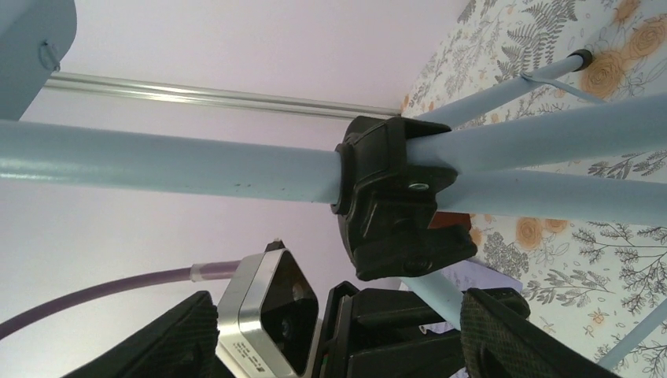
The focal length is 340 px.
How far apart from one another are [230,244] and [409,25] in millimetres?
548

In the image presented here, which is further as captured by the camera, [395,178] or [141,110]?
[141,110]

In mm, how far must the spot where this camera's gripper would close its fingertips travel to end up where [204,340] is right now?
37

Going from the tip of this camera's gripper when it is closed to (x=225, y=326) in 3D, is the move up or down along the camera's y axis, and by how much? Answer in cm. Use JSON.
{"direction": "down", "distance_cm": 1.9}

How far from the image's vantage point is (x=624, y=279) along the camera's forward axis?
27.8 cm

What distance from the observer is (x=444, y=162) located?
0.096 metres

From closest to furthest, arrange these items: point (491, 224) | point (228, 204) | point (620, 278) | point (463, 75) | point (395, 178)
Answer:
point (395, 178) → point (620, 278) → point (491, 224) → point (463, 75) → point (228, 204)

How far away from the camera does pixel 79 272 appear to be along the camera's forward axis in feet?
2.117

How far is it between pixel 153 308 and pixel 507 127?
2.400ft

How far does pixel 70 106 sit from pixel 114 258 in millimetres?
357

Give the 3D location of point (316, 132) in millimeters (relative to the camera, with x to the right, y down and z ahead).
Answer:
(-45, -144, 825)

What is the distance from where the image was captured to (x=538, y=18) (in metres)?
0.393

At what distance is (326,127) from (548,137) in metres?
0.763

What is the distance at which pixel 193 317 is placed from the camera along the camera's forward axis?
83mm

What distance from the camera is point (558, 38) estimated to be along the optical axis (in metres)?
0.362

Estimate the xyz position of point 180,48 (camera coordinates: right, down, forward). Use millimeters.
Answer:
(-301, -280, 654)

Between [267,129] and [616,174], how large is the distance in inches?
26.15

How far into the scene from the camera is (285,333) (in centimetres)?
14.4

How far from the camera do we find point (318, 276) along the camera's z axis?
0.723 m

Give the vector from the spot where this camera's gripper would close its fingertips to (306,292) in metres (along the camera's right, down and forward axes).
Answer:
(-0.016, 0.017, 0.076)

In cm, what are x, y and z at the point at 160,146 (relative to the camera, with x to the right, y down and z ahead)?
(-5.5, -1.4, 10.7)

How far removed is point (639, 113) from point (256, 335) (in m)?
0.138

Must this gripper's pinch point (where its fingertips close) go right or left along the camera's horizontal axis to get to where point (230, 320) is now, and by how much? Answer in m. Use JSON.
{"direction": "left", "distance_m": 0.043}

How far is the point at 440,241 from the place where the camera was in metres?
0.099

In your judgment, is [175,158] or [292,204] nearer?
[175,158]

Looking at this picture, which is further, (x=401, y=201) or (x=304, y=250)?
(x=304, y=250)

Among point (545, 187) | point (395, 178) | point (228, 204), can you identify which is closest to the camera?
point (395, 178)
